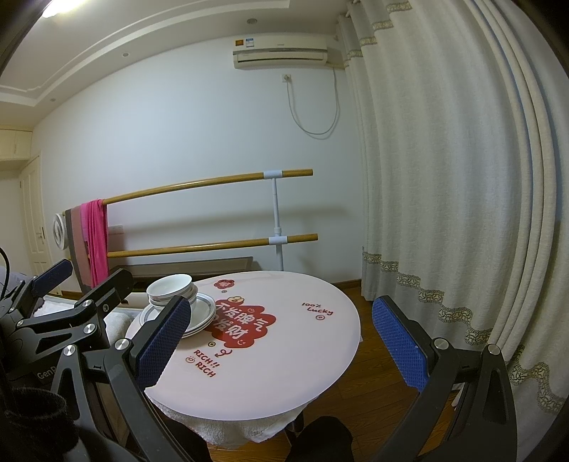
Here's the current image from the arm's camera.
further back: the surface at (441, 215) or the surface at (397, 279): the surface at (397, 279)
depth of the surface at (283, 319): 1.6 ft
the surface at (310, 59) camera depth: 4.6 ft
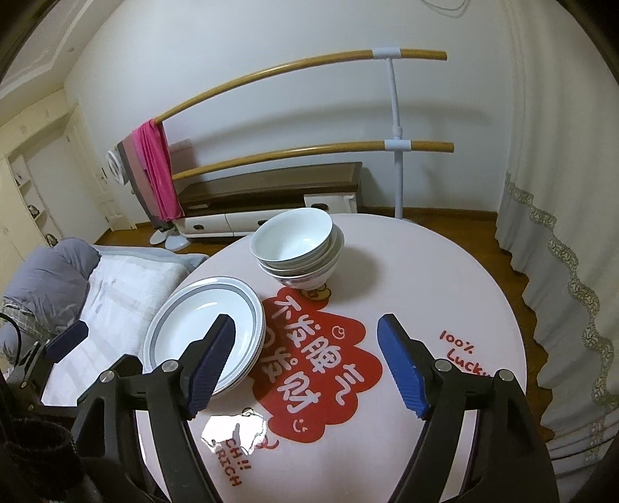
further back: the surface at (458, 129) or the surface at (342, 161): the surface at (342, 161)
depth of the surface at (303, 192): 4.2 ft
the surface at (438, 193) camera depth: 4.4 ft
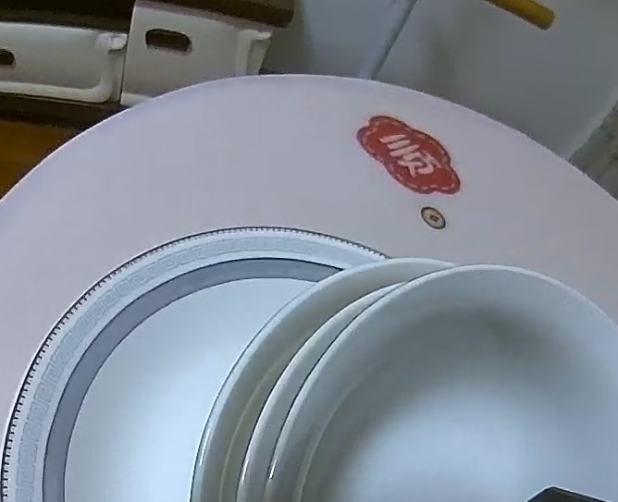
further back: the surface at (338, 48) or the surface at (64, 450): the surface at (338, 48)
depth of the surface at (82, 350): 0.7 ft
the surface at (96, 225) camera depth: 0.9 ft
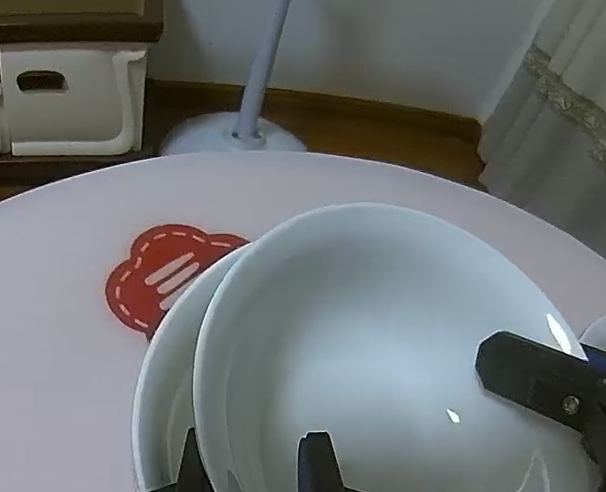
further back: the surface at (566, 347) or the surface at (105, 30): the surface at (105, 30)
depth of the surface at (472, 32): 4.1 ft
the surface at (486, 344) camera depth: 0.6 ft
